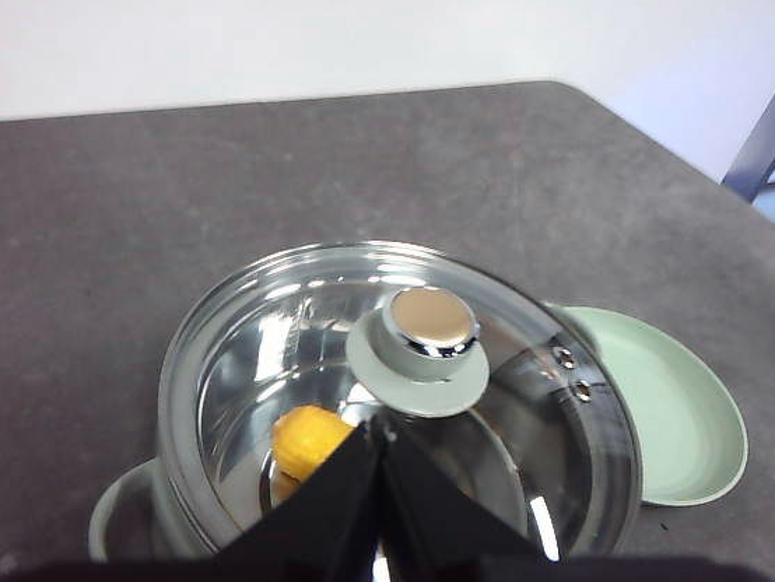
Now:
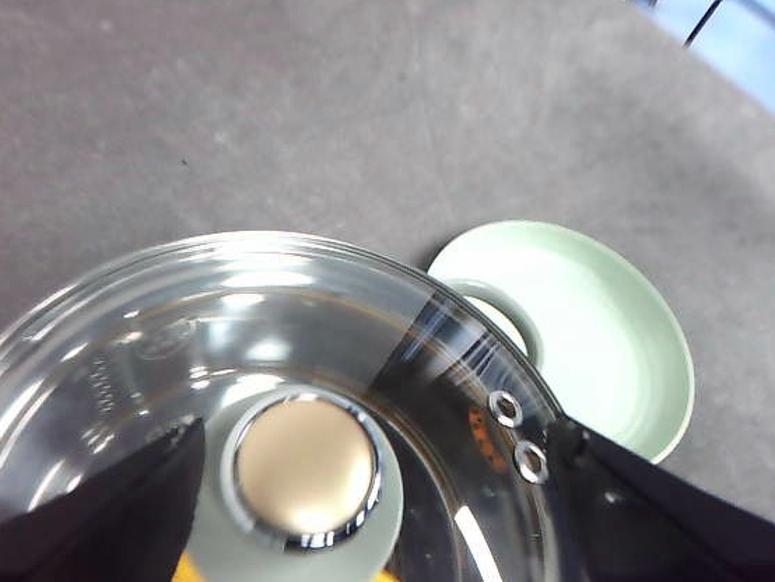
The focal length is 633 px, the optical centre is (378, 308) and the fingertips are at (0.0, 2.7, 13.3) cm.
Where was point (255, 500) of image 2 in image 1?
[403, 327]
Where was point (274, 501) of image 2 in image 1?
[413, 330]
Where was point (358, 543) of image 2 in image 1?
[460, 377]
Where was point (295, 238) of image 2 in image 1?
[426, 251]
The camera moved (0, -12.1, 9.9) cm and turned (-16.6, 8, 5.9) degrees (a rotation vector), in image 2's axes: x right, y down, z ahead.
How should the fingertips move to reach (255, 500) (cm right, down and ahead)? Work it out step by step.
In image 1: (403, 327)
Lens distortion: small
Without the rotation = (403, 327) rotated by (16.6, -8, -5.9) degrees = (305, 141)
Parallax in y = 141 - 500 = -359 px
Pixels from centre = 141 - 308 = -167 px
Depth = (focal length * move down - pixels from centre * move ahead) / parallax = (633 * (-12.1) - (-167) * 9.9) / (-359) = (-7659.3 - (-1653.3)) / (-359) = -6006 / (-359) = 16.7 cm
Right of the camera = (x - centre x) * depth / focal length = (255 - 378) * 16.7 / 633 = -3.2 cm
Down from the camera = (y - centre y) * depth / focal length = (500 - 308) * 16.7 / 633 = 5.1 cm
Offset = (right, down, depth) - fingertips = (-3.2, 5.1, 16.7) - (0.0, 2.7, 13.3) = (-3.2, 2.4, 3.4) cm
Is that point where the fingertips would close? no
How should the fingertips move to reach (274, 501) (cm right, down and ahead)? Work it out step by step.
In image 1: (413, 330)
Lens distortion: small
Without the rotation = (413, 330) rotated by (16.6, -8, -5.9) degrees = (316, 144)
Parallax in y = 144 - 501 = -357 px
Pixels from centre = 144 - 308 = -164 px
Depth = (focal length * move down - pixels from centre * move ahead) / parallax = (633 * (-12.1) - (-164) * 9.9) / (-357) = (-7659.3 - (-1623.6)) / (-357) = -6035.7 / (-357) = 16.9 cm
Right of the camera = (x - centre x) * depth / focal length = (274 - 378) * 16.9 / 633 = -2.8 cm
Down from the camera = (y - centre y) * depth / focal length = (501 - 308) * 16.9 / 633 = 5.2 cm
Offset = (right, down, depth) - fingertips = (-2.8, 5.2, 16.9) - (0.0, 2.7, 13.3) = (-2.8, 2.5, 3.6) cm
Is that point where the fingertips would close? no
